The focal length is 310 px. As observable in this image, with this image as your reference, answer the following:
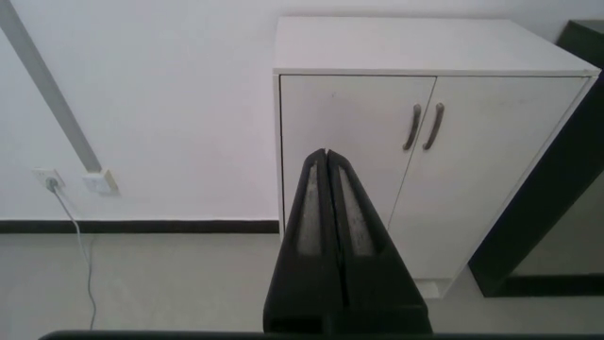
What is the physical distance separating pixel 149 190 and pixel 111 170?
13.3cm

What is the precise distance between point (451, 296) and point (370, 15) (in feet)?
3.164

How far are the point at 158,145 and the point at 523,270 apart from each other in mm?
1208

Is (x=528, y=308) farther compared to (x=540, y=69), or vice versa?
(x=528, y=308)

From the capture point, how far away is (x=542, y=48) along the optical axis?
59.3 cm

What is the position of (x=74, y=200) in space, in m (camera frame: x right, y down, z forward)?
(-0.814, 0.098, 1.107)

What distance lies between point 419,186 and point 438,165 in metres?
0.065

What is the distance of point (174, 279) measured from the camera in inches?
43.32

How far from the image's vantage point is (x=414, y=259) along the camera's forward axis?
2.953 feet

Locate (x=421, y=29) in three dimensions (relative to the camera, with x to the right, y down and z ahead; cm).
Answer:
(25.9, -30.8, 65.8)

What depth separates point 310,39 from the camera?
1.944 feet

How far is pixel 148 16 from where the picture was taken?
28.06 inches

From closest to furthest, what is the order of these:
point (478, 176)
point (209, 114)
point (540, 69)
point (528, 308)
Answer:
point (540, 69) → point (478, 176) → point (209, 114) → point (528, 308)

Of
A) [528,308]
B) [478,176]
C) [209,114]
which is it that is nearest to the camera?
[478,176]

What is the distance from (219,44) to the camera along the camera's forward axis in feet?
2.488

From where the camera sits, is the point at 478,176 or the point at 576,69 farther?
the point at 478,176

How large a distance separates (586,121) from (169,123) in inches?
41.58

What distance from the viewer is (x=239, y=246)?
3.913 ft

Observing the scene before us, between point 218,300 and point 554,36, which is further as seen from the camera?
point 218,300

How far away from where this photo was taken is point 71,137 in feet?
2.960

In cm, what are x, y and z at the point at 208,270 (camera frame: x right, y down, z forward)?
(-33.6, 35.3, 112.5)

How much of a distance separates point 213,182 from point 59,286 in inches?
25.73

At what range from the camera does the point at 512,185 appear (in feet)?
2.294
